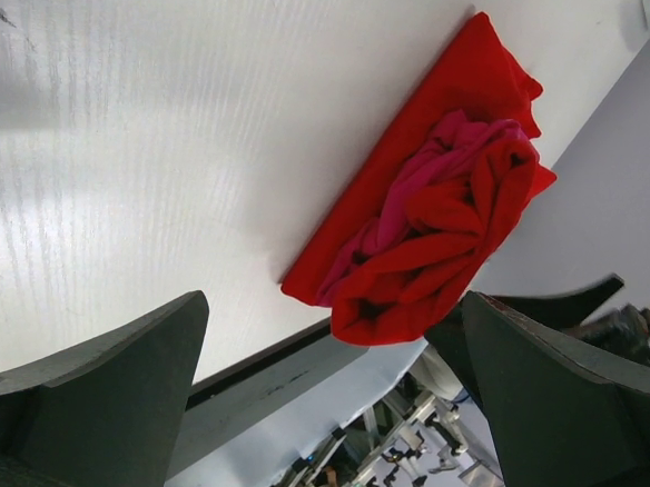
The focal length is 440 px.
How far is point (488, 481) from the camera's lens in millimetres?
2696

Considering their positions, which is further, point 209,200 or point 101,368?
point 209,200

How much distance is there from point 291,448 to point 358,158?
2.127 feet

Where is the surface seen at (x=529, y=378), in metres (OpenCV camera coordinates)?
(0.046, 0.031, 0.097)

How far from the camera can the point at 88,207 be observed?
18.3 cm

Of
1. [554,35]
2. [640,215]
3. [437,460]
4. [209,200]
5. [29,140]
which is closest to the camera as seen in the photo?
[29,140]

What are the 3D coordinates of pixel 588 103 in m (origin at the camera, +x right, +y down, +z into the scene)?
(0.392, -0.209, 0.648)

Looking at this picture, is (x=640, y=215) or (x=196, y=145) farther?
(x=640, y=215)

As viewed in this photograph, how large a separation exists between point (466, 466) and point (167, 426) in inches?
120.17

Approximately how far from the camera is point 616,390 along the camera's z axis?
0.220 feet

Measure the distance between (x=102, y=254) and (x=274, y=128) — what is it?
0.102m

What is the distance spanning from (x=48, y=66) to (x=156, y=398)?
109 mm

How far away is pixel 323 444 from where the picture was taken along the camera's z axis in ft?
3.207

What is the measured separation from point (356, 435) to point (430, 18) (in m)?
3.347

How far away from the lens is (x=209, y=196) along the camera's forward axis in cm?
22.7

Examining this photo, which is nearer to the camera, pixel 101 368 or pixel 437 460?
pixel 101 368

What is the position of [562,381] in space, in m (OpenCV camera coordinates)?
(0.045, 0.027, 0.083)

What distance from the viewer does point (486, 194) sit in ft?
0.902

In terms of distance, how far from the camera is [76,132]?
0.523 feet

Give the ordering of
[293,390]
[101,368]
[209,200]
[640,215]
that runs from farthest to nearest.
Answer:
[640,215]
[293,390]
[209,200]
[101,368]

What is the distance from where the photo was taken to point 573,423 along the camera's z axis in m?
0.079

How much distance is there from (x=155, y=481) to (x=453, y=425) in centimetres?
259.3

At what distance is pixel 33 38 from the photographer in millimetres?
133
